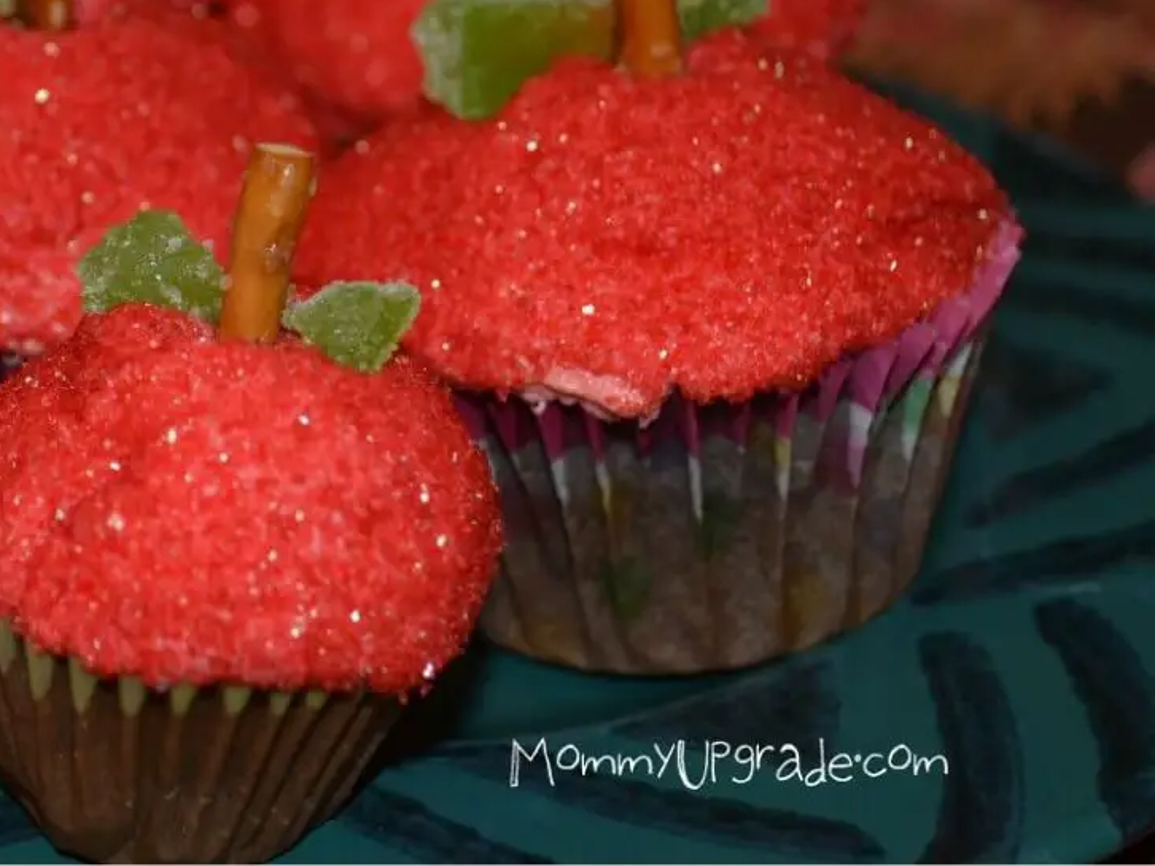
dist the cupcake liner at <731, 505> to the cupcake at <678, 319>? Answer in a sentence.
I get 0.028 m.
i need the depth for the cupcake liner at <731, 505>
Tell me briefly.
Depth: 0.351 m.
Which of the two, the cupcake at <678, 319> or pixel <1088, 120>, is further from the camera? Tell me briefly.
Probably pixel <1088, 120>.
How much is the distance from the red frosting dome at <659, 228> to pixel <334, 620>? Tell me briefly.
Approximately 0.055 m.
